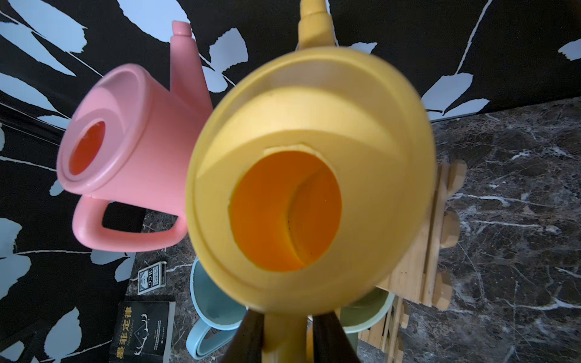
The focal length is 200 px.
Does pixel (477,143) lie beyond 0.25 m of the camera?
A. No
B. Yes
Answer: B. Yes
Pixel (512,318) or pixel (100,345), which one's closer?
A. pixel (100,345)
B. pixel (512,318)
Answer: B. pixel (512,318)
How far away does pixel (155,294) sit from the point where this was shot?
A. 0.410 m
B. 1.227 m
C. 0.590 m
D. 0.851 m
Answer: C. 0.590 m
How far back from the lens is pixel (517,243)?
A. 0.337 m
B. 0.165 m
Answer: A. 0.337 m
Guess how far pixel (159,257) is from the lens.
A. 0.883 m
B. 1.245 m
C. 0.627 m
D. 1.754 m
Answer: C. 0.627 m
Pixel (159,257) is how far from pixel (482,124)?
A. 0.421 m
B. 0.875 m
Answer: B. 0.875 m
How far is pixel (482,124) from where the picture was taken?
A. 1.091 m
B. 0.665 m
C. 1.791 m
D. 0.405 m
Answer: D. 0.405 m
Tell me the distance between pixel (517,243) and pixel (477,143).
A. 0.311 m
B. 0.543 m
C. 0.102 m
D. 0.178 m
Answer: D. 0.178 m
